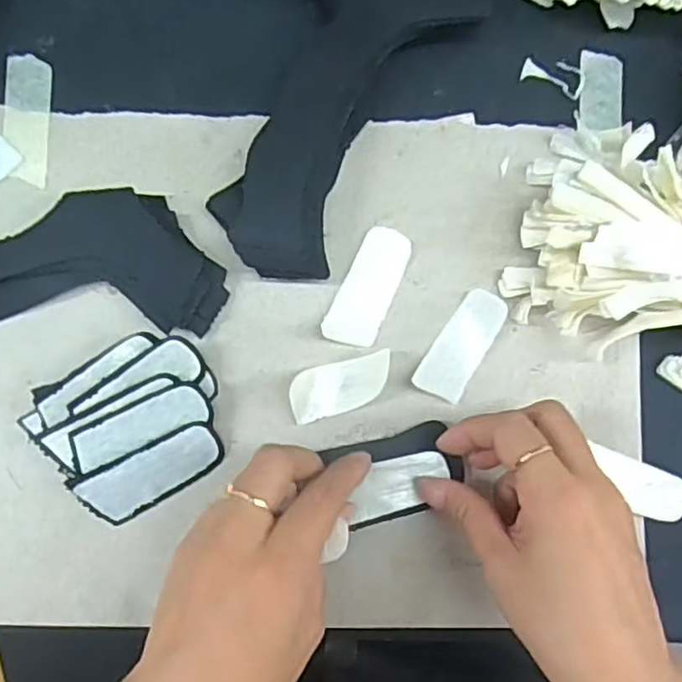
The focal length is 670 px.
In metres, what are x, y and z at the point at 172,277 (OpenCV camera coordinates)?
(-0.086, -0.032, 0.341)

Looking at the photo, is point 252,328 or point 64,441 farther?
point 252,328

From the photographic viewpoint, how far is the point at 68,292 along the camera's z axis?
0.35 m

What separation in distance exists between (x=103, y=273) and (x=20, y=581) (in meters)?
0.16

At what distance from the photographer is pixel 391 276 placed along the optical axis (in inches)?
14.23

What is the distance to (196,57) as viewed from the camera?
377 mm

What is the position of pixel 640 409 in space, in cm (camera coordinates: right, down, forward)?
(16.0, 3.7, 36.2)

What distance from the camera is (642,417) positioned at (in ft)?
1.19

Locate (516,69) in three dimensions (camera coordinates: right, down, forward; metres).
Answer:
(0.099, -0.152, 0.390)

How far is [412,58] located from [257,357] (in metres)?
0.19

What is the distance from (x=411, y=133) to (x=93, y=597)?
0.971 feet

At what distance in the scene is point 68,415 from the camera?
32.4 cm

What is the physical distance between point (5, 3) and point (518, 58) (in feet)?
0.93

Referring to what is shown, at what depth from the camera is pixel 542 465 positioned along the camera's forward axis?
27.8 centimetres

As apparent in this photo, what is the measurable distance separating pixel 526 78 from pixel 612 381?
17.7 centimetres

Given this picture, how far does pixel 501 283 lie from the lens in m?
0.37

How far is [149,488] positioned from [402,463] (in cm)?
12.8

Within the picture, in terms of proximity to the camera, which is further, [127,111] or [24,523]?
[127,111]

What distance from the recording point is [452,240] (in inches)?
14.56

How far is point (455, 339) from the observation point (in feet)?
1.18

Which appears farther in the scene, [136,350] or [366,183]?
[366,183]
